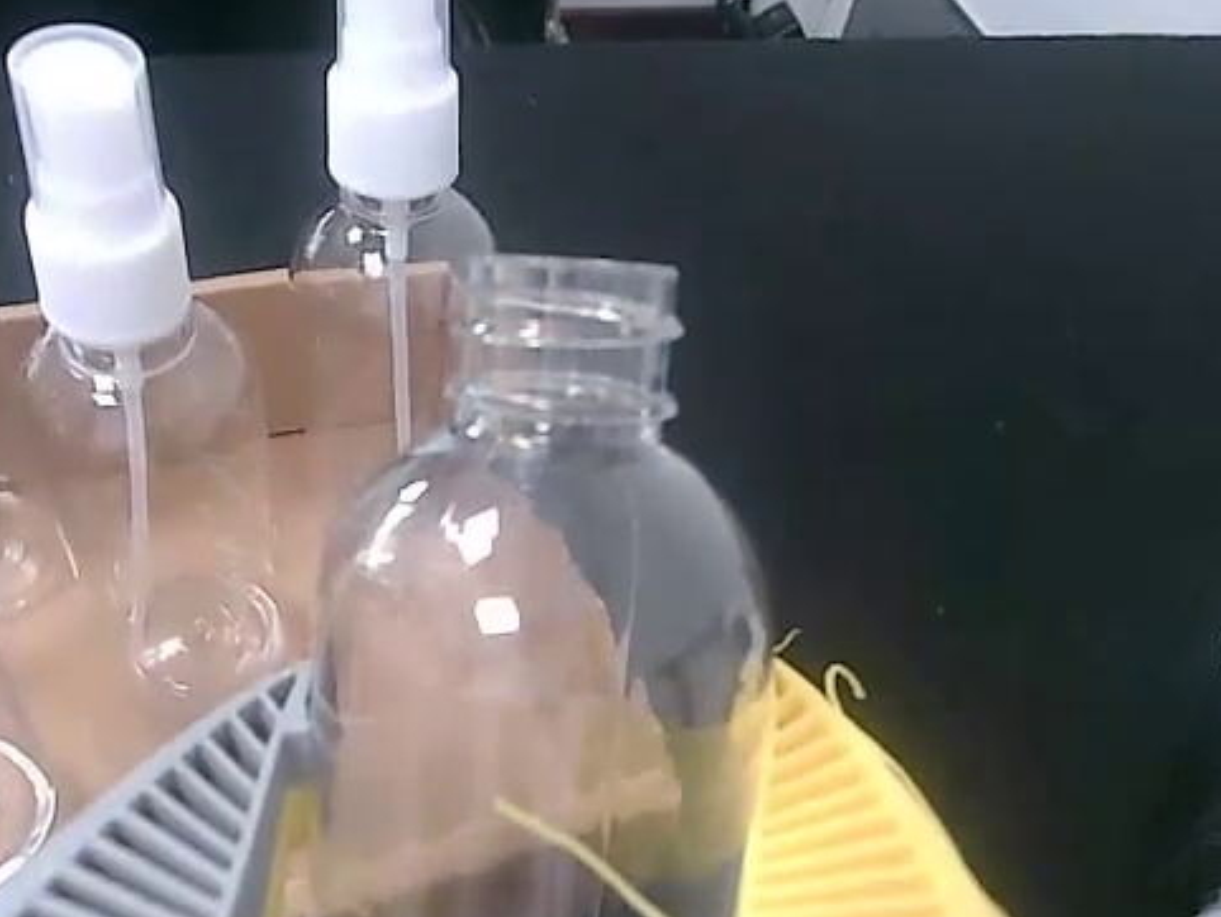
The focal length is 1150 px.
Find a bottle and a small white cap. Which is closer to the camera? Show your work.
Bottle: at (540, 659), depth ≈ 9.8 cm
Small white cap: at (102, 211), depth ≈ 16.1 cm
Comparison: 9.8 < 16.1
Closer to the camera: bottle
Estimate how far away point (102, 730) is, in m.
0.27
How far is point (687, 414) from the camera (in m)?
0.36
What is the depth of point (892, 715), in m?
0.29
